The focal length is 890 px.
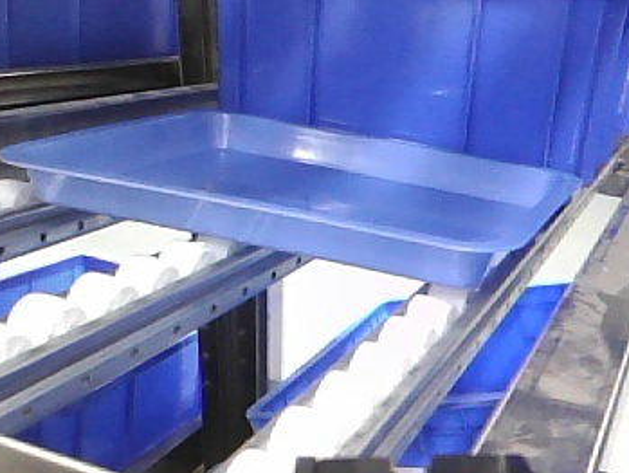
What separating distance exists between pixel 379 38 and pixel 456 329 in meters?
0.370

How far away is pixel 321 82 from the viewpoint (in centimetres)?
78.6

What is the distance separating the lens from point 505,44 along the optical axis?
70.9 centimetres

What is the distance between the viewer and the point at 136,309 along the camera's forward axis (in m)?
0.457

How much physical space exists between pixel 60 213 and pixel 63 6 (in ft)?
1.191

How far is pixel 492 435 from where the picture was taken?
1.052ft

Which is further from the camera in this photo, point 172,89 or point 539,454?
point 172,89

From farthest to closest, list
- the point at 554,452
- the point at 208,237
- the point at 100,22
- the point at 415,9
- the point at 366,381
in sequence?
the point at 100,22
the point at 415,9
the point at 208,237
the point at 366,381
the point at 554,452

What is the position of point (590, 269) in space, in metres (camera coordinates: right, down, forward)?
(0.152, 0.018, 0.481)

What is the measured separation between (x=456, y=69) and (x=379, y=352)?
385 mm

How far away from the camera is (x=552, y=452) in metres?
0.297

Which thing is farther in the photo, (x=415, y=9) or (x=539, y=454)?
(x=415, y=9)

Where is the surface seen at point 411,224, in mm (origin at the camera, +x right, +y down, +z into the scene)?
(67, -8, 610)

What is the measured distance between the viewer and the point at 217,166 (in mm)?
722

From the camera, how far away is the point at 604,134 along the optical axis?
2.377ft

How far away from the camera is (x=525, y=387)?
34.4 cm

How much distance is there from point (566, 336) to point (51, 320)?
0.760 feet
